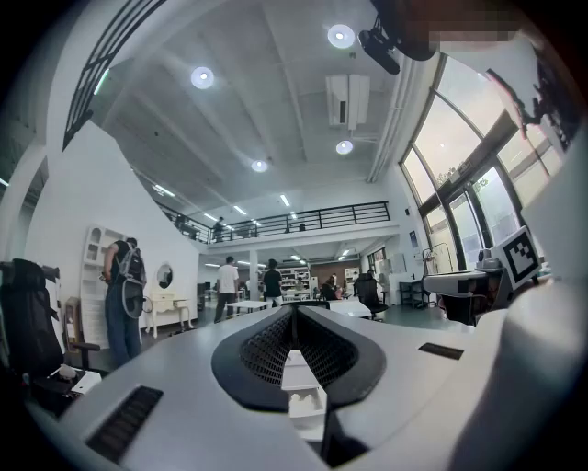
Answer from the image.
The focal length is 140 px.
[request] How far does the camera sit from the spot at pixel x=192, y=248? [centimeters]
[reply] Depth: 333.9cm.
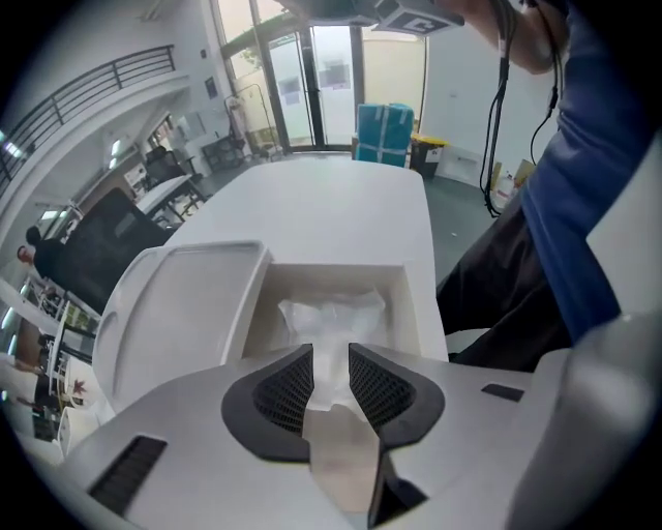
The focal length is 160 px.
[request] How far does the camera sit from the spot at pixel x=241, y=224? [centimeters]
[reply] Depth: 28.5cm.
